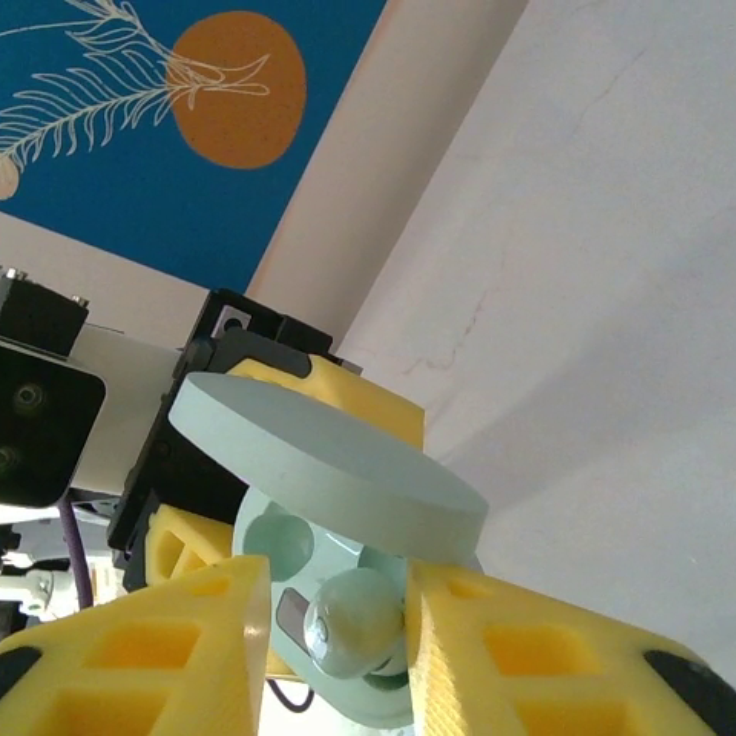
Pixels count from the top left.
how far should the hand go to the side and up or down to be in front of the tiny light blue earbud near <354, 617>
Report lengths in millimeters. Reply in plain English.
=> Needs 3 millimetres right and 5 millimetres down to point at the tiny light blue earbud near <354, 617>.
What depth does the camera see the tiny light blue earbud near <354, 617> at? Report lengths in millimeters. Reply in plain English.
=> The camera is 95 millimetres from the tiny light blue earbud near <354, 617>.
